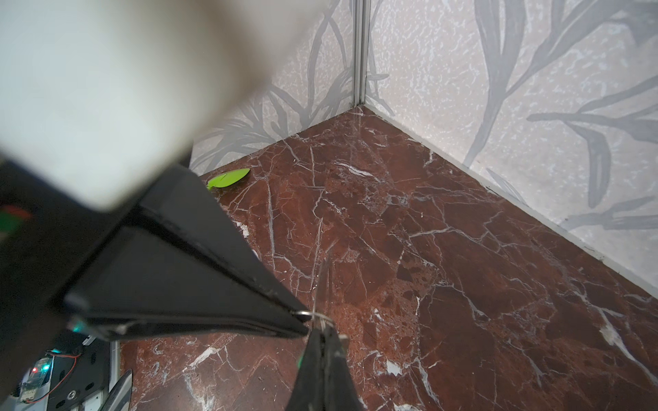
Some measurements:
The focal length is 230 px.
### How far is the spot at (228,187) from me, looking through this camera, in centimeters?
approx. 55.6cm

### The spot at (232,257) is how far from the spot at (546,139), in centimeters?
approx. 54.5cm

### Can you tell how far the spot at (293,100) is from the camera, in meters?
approx. 0.673m

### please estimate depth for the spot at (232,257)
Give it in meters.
approx. 0.082m

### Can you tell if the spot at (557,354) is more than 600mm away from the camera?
nope

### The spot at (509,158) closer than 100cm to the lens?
yep

